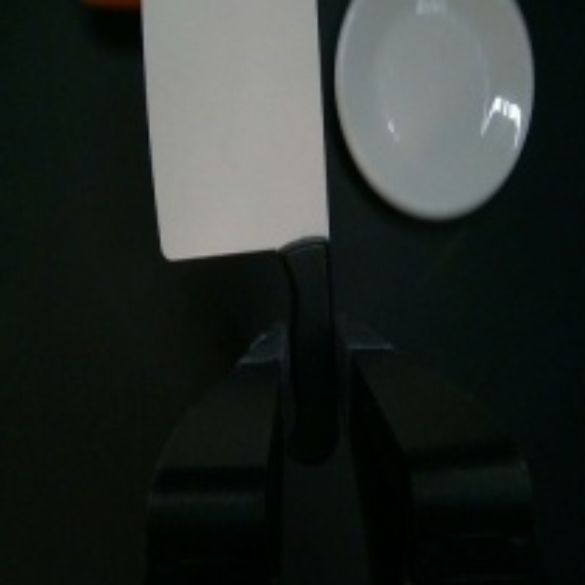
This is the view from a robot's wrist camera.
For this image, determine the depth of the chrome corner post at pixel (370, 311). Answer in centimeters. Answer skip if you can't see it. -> skip
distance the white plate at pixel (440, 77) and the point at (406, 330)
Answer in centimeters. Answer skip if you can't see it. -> 9.5
